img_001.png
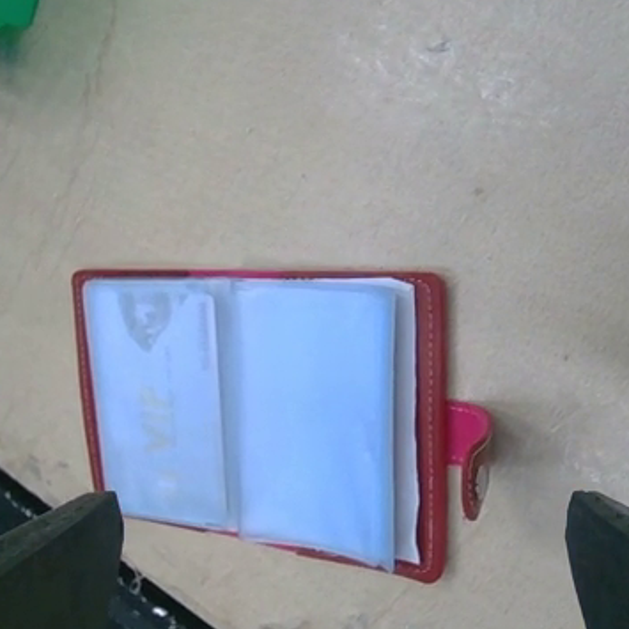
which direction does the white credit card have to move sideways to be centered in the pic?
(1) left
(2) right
2
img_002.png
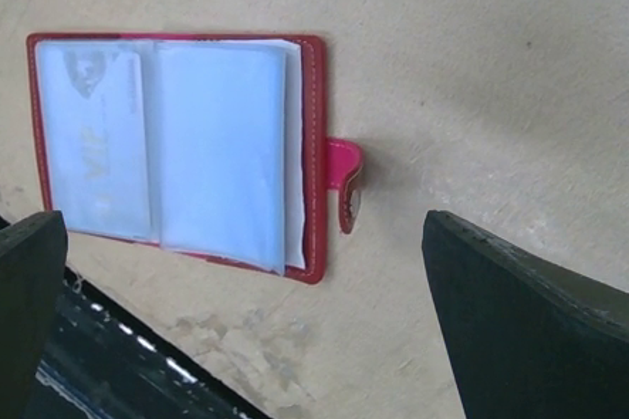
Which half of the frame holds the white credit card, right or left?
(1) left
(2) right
1
